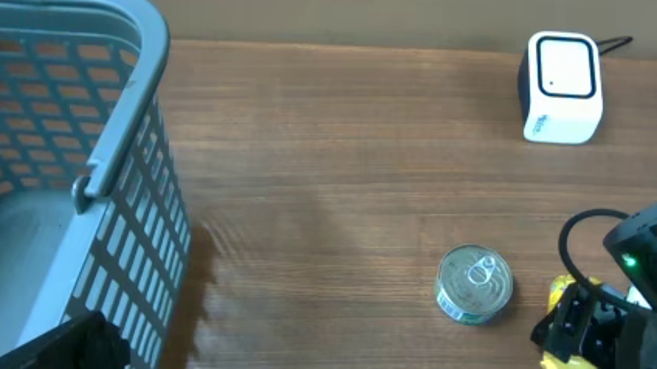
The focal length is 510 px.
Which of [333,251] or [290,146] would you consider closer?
[333,251]

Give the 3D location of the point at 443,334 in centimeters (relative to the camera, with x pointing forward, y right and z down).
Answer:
(50.4, 11.6, 15.0)

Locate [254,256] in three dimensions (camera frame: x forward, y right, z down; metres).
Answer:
(0.558, -0.079, 0.078)

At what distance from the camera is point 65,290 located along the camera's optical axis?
0.26m

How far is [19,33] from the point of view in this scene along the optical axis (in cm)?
39.1

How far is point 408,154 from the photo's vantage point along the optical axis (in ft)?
2.04

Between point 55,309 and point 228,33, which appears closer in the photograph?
point 55,309

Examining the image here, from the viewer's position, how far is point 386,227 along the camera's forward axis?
1.873 feet

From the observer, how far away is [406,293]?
0.53 m

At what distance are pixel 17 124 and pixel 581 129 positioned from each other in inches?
24.22

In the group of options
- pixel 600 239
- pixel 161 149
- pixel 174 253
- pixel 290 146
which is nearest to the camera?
pixel 161 149

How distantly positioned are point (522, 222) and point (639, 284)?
10.09 inches

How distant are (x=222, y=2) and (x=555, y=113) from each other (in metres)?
0.47

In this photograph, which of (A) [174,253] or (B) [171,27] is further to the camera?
(B) [171,27]

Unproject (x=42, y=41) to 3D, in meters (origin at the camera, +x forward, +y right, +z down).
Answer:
(0.396, -0.219, -0.110)

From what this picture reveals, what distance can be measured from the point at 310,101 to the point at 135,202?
35.5 centimetres

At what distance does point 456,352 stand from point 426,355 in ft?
0.10

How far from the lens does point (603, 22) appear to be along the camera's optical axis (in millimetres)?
676

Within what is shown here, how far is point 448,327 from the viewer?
1.665 feet

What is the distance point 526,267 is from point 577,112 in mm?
199

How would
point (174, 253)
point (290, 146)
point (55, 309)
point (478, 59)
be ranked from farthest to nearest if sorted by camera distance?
1. point (478, 59)
2. point (290, 146)
3. point (174, 253)
4. point (55, 309)

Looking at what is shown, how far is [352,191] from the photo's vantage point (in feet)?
1.96

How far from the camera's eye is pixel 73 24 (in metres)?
0.38
